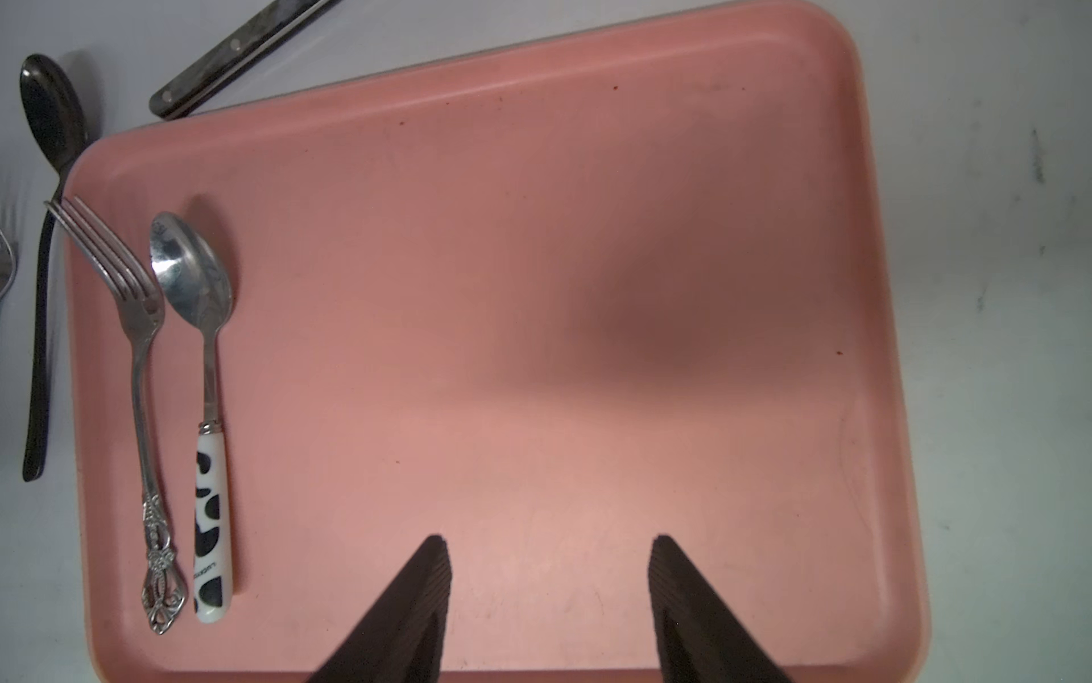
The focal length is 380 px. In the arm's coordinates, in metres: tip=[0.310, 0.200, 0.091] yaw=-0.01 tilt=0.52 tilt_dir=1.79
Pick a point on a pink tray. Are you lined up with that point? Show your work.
Pink tray: at (559, 335)
Where the gripper would land: (571, 465)
Gap right in the picture: about -0.006 m
Gap up in the picture: about 0.055 m
Picture right, in the arm's axes = (cos(yaw), sin(yaw)) = (cos(-0.01), sin(-0.01)) = (1.000, -0.010)
Picture up, in the arm's axes = (-sin(yaw), cos(yaw)) = (0.010, 1.000)
Move = gap right * picture right + gap up * picture up = -0.006 * (1.000, -0.010) + 0.055 * (0.010, 1.000) = (-0.005, 0.055) m
Goal = tip + move = (0.310, 0.200) + (-0.005, 0.055) = (0.305, 0.255) m
Distance to move = sqrt((-0.005)^2 + 0.055^2) = 0.055 m
Lined up (within 0.02 m)? 0.055 >= 0.02, so no
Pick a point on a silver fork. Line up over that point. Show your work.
Silver fork: at (138, 295)
Where the gripper would land: (571, 465)
Gap right in the picture: about -0.226 m
Gap up in the picture: about 0.075 m
Picture right, in the arm's axes = (cos(yaw), sin(yaw)) = (cos(-0.01), sin(-0.01)) = (1.000, -0.010)
Picture up, in the arm's axes = (-sin(yaw), cos(yaw)) = (0.010, 1.000)
Move = gap right * picture right + gap up * picture up = -0.226 * (1.000, -0.010) + 0.075 * (0.010, 1.000) = (-0.225, 0.077) m
Goal = tip + move = (0.310, 0.200) + (-0.225, 0.077) = (0.085, 0.277) m
Distance to move = sqrt((-0.225)^2 + 0.077^2) = 0.238 m
Lined up before the move (within 0.02 m)? 0.238 >= 0.02, so no
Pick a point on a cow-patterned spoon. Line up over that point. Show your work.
Cow-patterned spoon: at (191, 274)
Where the gripper would land: (571, 465)
Gap right in the picture: about -0.184 m
Gap up in the picture: about 0.082 m
Picture right, in the arm's axes = (cos(yaw), sin(yaw)) = (cos(-0.01), sin(-0.01)) = (1.000, -0.010)
Picture up, in the arm's axes = (-sin(yaw), cos(yaw)) = (0.010, 1.000)
Move = gap right * picture right + gap up * picture up = -0.184 * (1.000, -0.010) + 0.082 * (0.010, 1.000) = (-0.183, 0.084) m
Goal = tip + move = (0.310, 0.200) + (-0.183, 0.084) = (0.127, 0.284) m
Distance to move = sqrt((-0.183)^2 + 0.084^2) = 0.201 m
Lined up before the move (within 0.02 m)? 0.201 >= 0.02, so no
